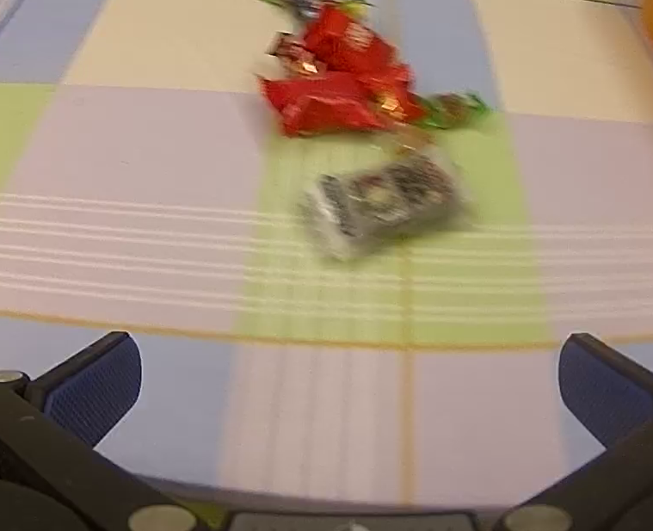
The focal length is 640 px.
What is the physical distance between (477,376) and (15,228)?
0.805ft

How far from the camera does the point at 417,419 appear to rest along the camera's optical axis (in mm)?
275

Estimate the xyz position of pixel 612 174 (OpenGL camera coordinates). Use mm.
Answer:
(181, 54, -376)

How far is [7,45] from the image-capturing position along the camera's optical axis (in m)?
0.41

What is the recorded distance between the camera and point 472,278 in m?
0.32

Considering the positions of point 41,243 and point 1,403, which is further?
point 41,243

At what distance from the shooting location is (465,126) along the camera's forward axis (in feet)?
1.28

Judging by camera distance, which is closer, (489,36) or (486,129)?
(486,129)

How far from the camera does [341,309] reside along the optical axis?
30.6 centimetres

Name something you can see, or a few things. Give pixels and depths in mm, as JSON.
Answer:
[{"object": "small green candy", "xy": [458, 109], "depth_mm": 381}]

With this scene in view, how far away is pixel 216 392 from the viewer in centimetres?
27.5

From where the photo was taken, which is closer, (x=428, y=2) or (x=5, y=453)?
(x=5, y=453)

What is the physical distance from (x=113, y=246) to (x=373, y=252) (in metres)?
0.13

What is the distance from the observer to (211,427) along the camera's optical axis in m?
0.27

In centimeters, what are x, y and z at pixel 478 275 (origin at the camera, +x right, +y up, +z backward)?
(7.7, -0.6, -32.2)

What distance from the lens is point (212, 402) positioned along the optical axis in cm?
27.3

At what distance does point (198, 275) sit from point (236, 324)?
33 mm

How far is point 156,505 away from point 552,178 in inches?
13.69
